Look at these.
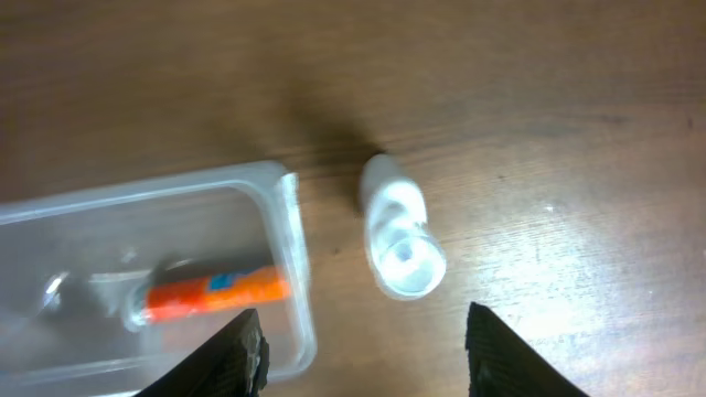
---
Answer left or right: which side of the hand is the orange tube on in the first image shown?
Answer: left
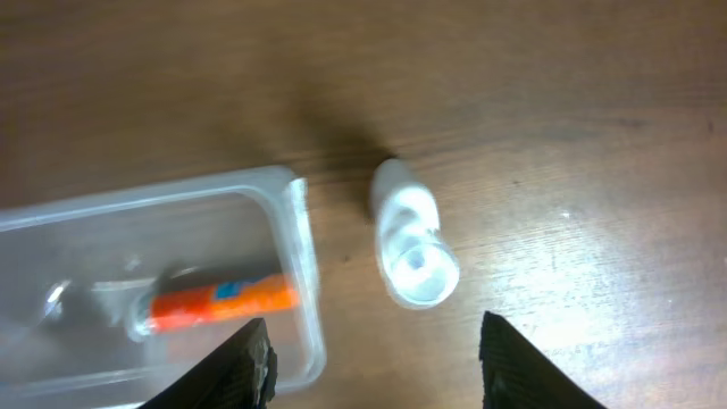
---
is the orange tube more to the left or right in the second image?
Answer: left
